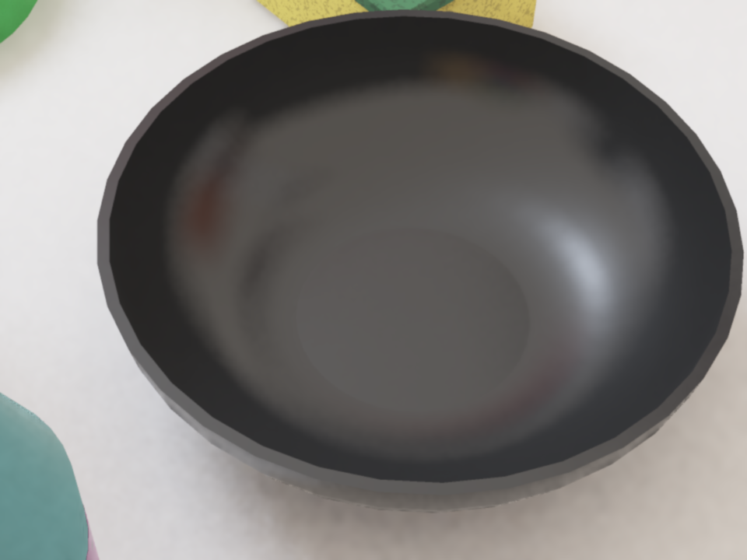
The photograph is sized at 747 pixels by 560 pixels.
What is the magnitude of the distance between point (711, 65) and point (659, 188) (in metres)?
0.093

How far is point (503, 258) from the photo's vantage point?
1.247 feet

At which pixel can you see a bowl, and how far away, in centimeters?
(419,258), 38.0 centimeters

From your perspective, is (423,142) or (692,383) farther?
(423,142)

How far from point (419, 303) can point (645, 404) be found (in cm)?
7.3

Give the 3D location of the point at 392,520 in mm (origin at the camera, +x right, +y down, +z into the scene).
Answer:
(5, 59, 331)

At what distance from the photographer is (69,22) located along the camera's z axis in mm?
448

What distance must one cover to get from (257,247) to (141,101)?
7.8 centimetres

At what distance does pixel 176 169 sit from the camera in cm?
36.6

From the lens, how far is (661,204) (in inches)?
14.37

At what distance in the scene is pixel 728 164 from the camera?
0.412 metres

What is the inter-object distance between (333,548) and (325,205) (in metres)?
0.108

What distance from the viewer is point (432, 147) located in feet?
1.301

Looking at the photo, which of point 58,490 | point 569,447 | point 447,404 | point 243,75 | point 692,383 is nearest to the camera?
point 58,490

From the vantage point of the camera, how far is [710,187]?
34.7 cm

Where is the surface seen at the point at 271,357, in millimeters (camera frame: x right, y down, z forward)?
(-27, 21, 356)

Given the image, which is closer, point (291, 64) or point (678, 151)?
point (678, 151)

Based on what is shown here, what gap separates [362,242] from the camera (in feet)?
1.257
